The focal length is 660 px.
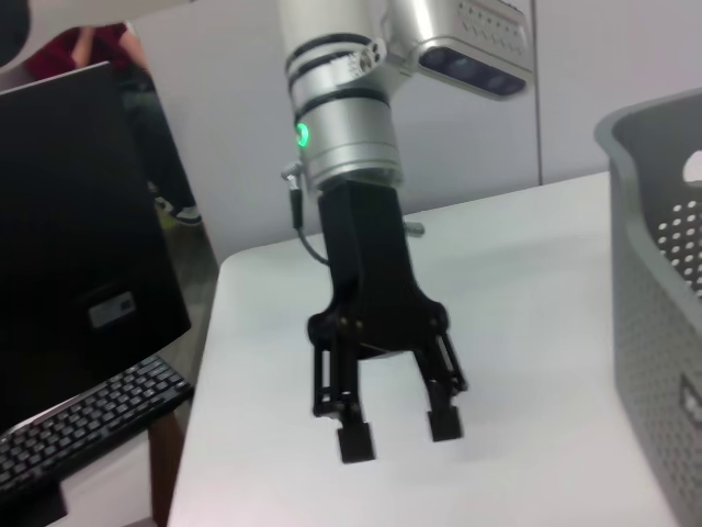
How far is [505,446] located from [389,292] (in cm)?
16.1

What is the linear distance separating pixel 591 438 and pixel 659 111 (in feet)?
0.692

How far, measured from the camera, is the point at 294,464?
0.469 metres

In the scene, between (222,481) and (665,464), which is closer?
(665,464)

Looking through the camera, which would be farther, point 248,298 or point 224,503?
point 248,298

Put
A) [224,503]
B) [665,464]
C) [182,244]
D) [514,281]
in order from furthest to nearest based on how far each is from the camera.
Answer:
[182,244] > [514,281] > [224,503] > [665,464]

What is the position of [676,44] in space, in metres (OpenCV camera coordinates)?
(0.333, -0.233, 0.701)

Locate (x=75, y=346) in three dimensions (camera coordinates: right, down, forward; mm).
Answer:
(-310, 86, 736)

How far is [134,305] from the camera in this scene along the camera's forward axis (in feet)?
2.517

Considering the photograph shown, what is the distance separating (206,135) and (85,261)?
7.27 inches

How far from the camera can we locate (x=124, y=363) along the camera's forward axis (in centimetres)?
79.4

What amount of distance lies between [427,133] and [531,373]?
330mm

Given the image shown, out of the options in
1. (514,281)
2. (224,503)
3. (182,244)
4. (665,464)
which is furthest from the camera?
(182,244)

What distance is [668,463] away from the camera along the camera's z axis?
1.239ft

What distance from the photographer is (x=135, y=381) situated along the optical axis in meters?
0.879

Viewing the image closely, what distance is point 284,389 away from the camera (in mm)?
542

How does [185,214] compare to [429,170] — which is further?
[185,214]

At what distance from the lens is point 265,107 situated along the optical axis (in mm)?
704

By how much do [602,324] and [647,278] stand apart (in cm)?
19.1

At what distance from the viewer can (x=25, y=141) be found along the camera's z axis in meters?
0.622

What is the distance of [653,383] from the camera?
37.5 cm

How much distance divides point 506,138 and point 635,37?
0.530 feet

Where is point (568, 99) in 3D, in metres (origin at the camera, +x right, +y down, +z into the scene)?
(0.228, -0.182, 0.724)
